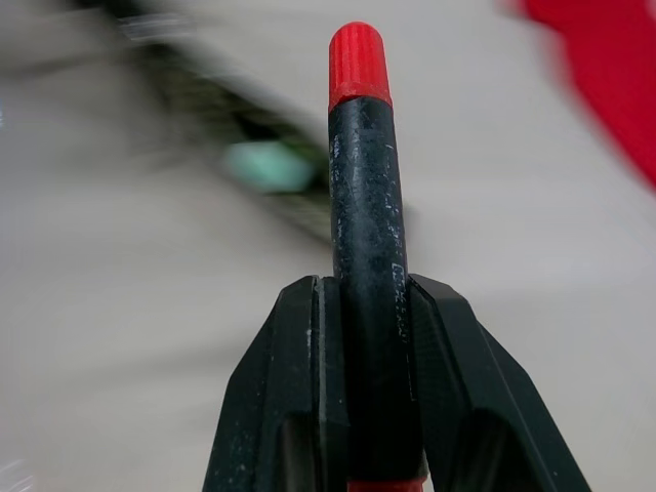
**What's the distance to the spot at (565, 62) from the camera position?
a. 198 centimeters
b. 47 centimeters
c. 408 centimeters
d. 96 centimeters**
b

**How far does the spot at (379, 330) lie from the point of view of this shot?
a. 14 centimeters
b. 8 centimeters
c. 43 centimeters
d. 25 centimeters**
b

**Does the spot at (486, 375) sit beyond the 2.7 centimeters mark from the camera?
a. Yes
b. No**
a

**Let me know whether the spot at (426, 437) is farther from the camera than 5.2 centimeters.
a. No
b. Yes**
b

